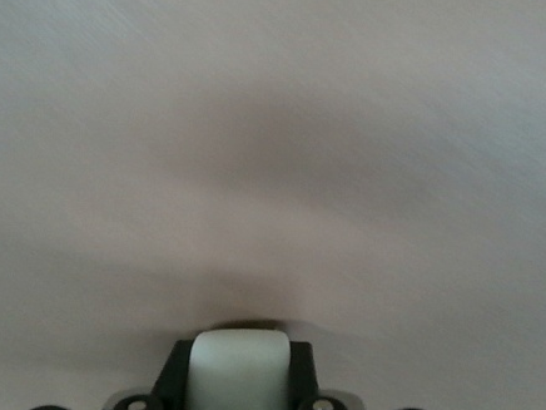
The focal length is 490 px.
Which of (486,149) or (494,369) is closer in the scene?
(486,149)

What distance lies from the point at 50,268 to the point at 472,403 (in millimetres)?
155

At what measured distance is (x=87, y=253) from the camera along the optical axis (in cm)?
15.3

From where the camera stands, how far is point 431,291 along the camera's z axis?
164 mm

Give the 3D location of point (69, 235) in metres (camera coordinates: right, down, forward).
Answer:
(-0.064, 0.009, 0.151)

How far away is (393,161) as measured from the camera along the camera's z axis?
15.1 centimetres

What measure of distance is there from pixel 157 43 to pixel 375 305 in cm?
10.8

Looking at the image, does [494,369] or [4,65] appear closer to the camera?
[4,65]

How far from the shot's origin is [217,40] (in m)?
0.14

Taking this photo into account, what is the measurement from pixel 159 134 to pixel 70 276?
0.05 meters

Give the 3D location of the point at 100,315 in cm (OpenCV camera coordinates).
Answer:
(-5.7, 3.6, 15.9)

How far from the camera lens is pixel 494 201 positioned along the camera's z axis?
6.17 inches

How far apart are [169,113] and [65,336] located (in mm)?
82

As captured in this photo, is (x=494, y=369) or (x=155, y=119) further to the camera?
(x=494, y=369)

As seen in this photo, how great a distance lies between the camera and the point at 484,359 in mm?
172

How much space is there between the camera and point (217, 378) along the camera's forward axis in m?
0.13

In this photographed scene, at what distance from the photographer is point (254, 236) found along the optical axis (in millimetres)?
155
